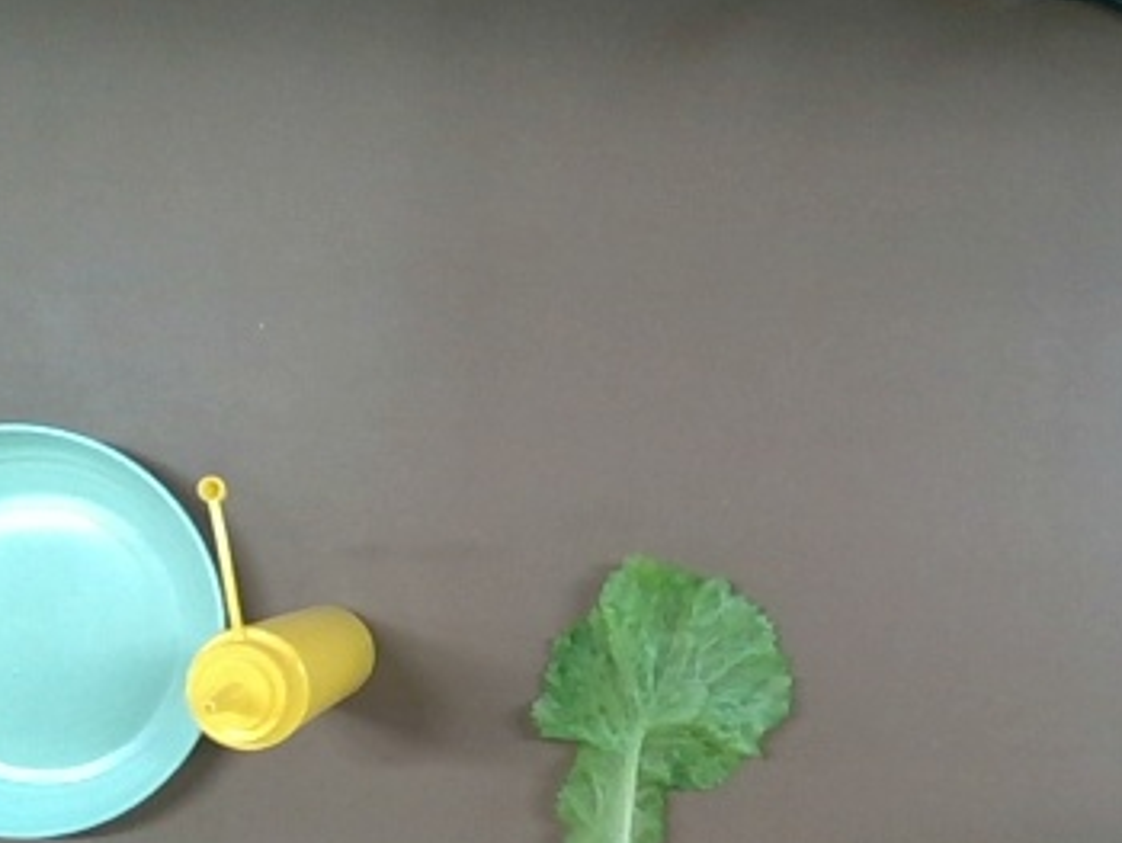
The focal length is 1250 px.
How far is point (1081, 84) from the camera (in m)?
0.601
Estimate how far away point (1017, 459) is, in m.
0.611
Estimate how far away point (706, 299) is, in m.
0.605
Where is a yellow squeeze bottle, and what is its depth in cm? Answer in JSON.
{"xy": [261, 681], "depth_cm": 46.3}
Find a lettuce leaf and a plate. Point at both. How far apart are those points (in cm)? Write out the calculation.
Lettuce leaf: at (668, 684), depth ≈ 60.0 cm
Plate: at (11, 600), depth ≈ 60.3 cm
Gap in the image plane ≈ 32.3 cm
Depth gap = 60.3 − 60.0 = 0.3 cm
Straight-line distance = √(gap in the image plane² + depth gap²) = √(32.3² + 0.3²) = 32.3 cm
